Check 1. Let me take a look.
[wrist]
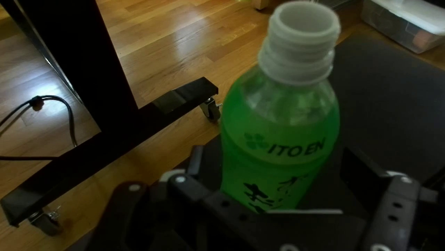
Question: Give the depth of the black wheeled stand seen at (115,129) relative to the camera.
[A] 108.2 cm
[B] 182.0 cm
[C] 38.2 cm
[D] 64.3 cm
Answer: D

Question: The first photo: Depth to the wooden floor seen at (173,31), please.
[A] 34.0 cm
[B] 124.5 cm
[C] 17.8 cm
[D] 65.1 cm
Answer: B

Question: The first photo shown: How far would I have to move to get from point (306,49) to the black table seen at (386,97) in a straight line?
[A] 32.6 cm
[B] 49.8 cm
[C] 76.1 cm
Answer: A

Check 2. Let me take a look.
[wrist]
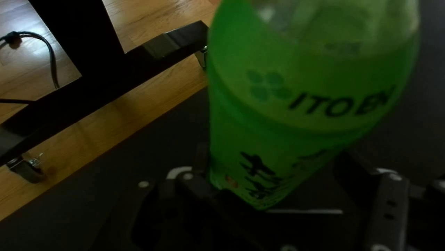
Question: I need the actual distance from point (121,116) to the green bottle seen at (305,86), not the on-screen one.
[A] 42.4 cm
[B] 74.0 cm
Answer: B

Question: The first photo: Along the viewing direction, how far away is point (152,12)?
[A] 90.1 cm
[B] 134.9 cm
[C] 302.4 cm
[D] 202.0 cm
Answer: B

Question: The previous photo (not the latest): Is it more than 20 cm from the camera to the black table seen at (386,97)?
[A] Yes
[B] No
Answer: A

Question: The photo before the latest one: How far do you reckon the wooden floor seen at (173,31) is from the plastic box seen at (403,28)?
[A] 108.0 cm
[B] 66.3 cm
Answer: A

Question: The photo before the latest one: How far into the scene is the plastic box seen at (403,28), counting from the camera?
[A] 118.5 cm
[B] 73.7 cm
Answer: A

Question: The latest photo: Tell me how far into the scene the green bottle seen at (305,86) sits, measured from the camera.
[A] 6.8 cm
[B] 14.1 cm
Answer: A

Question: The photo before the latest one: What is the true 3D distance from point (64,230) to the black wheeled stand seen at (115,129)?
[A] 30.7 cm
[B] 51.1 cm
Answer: A

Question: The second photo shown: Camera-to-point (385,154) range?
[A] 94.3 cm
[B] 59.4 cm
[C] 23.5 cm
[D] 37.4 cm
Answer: C

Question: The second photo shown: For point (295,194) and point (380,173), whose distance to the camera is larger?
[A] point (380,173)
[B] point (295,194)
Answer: B

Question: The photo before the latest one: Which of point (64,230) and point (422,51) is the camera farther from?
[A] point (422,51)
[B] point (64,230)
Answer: A

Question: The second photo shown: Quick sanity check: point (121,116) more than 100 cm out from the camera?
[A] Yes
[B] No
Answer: B

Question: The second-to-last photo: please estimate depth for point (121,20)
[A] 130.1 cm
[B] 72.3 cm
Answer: A

